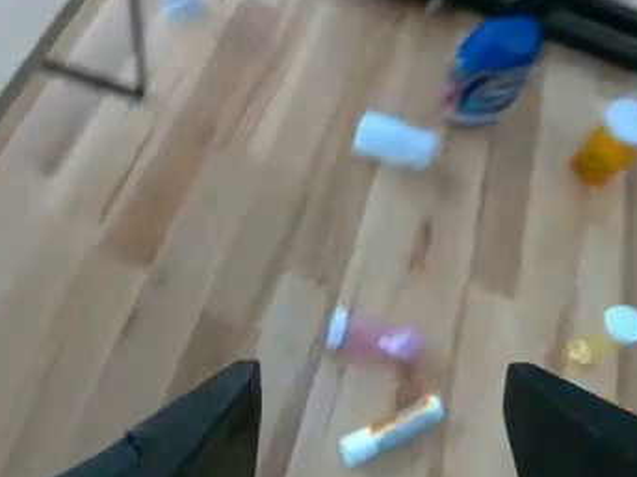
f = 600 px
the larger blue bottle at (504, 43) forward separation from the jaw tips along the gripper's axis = 40.2 centimetres
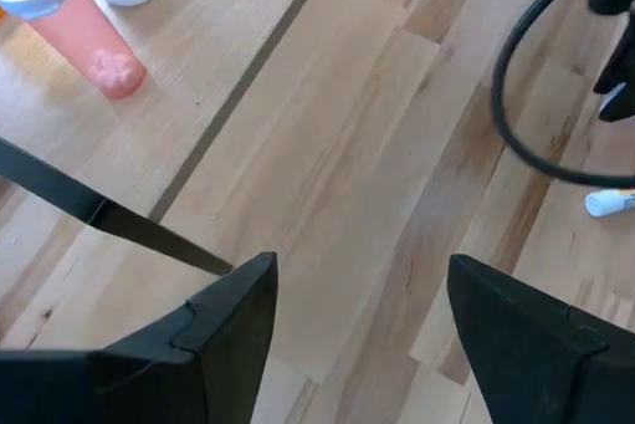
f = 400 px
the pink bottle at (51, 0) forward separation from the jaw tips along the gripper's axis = 4.6 centimetres
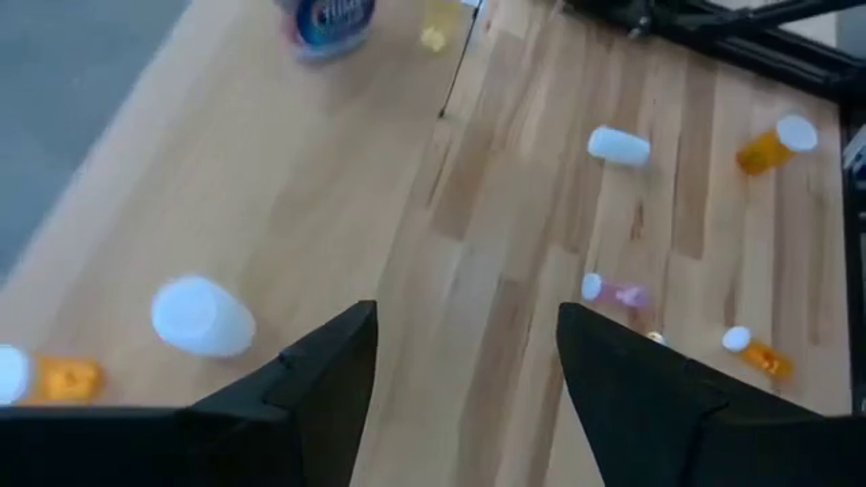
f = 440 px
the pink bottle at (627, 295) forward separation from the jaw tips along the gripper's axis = 31.0 centimetres
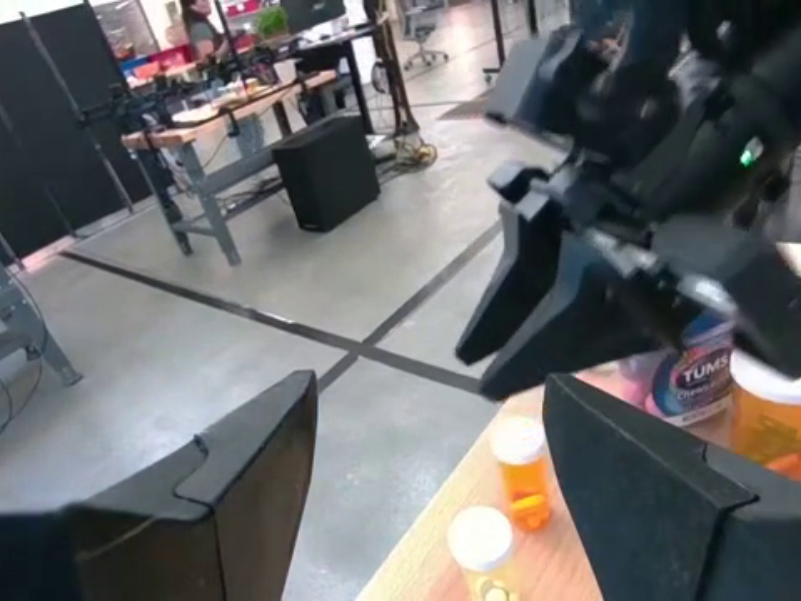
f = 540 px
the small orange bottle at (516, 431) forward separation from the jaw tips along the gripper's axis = 13.9 centimetres
